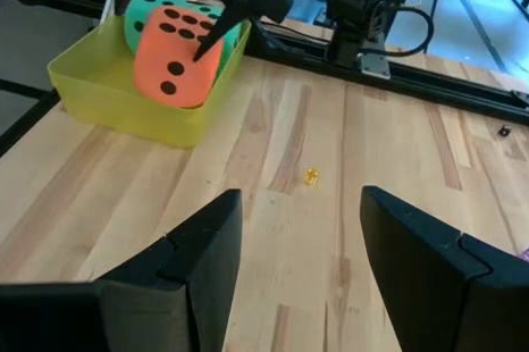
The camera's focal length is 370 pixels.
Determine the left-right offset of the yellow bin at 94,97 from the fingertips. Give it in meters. Something like 0.215 m left.
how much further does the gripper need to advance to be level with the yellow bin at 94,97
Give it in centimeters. 31.6 cm or so.
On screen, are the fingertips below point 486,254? No.
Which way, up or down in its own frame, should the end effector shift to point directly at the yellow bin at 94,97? You'd move down.
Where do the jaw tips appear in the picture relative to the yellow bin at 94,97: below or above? The jaw tips appear below the yellow bin at 94,97 in the picture.
